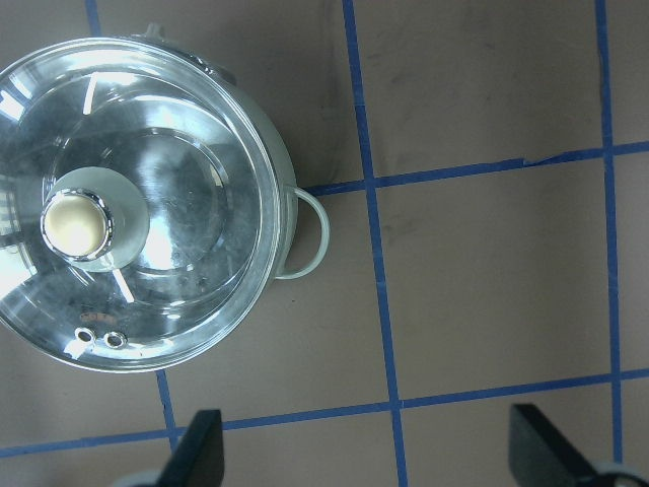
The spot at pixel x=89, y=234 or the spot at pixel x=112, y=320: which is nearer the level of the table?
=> the spot at pixel x=112, y=320
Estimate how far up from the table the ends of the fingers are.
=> about 32.1 centimeters
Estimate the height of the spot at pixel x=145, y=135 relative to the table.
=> about 10.8 centimeters
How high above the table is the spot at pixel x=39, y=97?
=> about 11.9 centimeters
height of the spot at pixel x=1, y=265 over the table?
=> about 12.2 centimeters
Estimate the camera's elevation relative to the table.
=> about 46.9 centimeters
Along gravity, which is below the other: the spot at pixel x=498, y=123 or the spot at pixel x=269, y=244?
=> the spot at pixel x=498, y=123
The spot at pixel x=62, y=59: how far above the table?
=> about 13.1 centimeters
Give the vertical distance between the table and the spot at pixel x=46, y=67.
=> about 12.9 centimeters
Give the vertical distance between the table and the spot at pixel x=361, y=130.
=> about 0.0 centimeters
